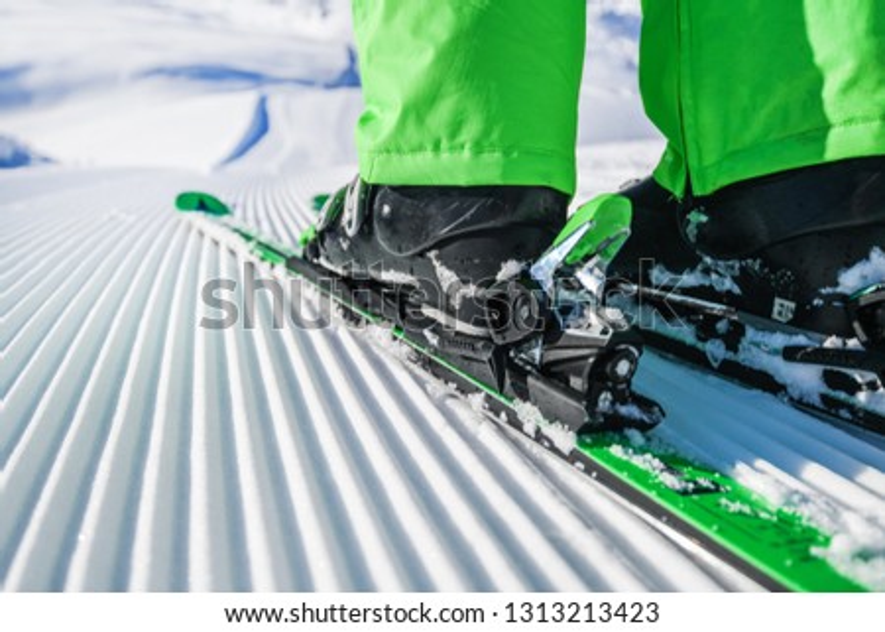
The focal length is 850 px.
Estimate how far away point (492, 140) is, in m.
0.92
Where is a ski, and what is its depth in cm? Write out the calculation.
Location: (577, 428)
Edge pixels: (181, 197), (860, 587)
Apparent span = √((860 - 181)² + (587 - 197)²) = 783 px
True span ≈ 75.0 cm
Distance = focal length × true span / apparent span = 850 × 75.0 / 783 = 81.4 cm
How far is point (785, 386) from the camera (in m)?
0.99
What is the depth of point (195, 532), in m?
0.76
